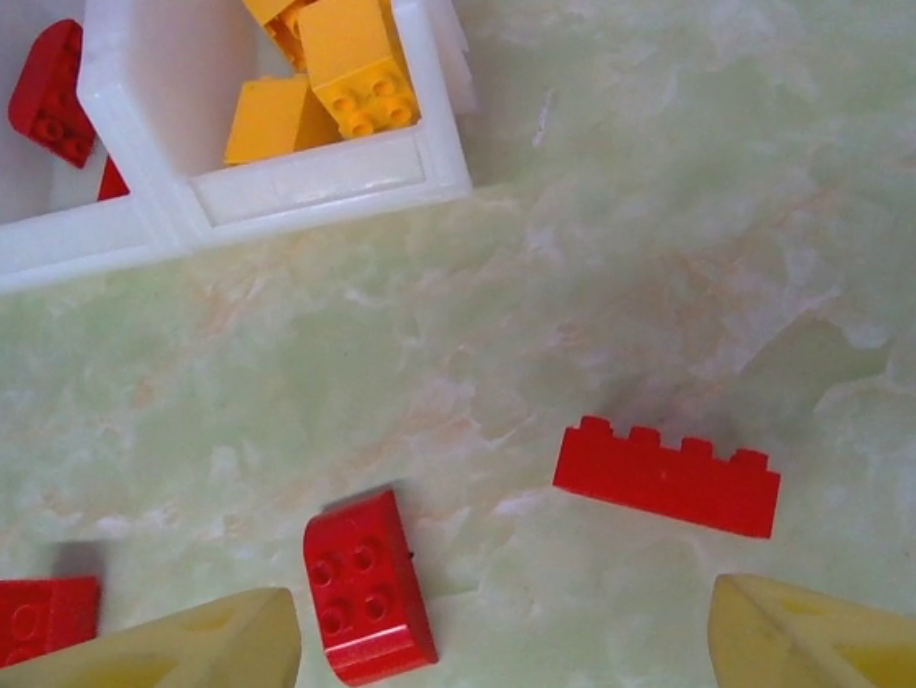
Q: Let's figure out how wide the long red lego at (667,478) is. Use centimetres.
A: My estimate is 2.1cm.
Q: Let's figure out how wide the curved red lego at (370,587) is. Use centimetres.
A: My estimate is 3.7cm.
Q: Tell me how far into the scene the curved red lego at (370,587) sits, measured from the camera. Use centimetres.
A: Somewhere near 21.4cm.
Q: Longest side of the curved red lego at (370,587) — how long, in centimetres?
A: 6.2cm, roughly.
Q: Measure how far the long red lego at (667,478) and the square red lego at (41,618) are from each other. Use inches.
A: About 9.5in, straight-line.
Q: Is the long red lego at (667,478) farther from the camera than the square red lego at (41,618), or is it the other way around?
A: That's the square red lego.
